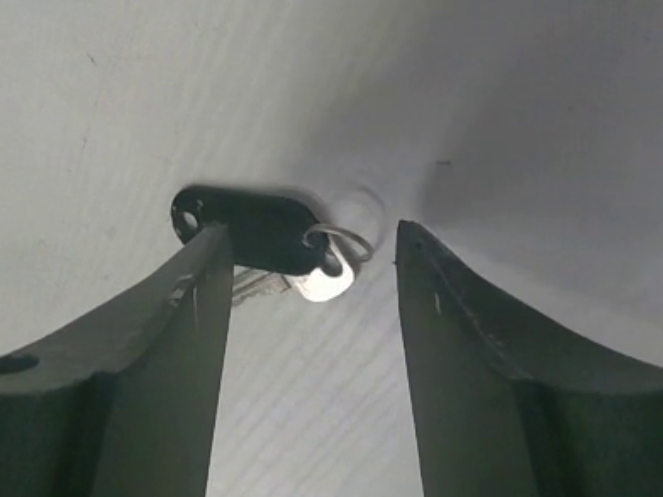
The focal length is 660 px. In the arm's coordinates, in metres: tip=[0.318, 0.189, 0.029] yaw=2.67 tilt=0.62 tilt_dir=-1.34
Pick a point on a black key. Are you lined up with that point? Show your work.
Black key: at (251, 226)
Going straight down, the gripper lands at: (342, 206)
Offset right in the picture: about -0.025 m
Offset up in the picture: about -0.009 m
Picture right, in the arm's axes = (cos(yaw), sin(yaw)) = (cos(2.67), sin(2.67)) = (-0.891, 0.454)
Picture up, in the arm's axes = (-sin(yaw), cos(yaw)) = (-0.454, -0.891)
Move = offset right * picture right + offset up * picture up = -0.025 * (-0.891, 0.454) + (-0.009) * (-0.454, -0.891) = (0.026, -0.003) m
New position = tip + move = (0.318, 0.189) + (0.026, -0.003) = (0.344, 0.186) m
Length of the move = sqrt(0.026^2 + (-0.003)^2) = 0.026 m
Lined up (within 0.02 m)? 0.026 >= 0.02, so no
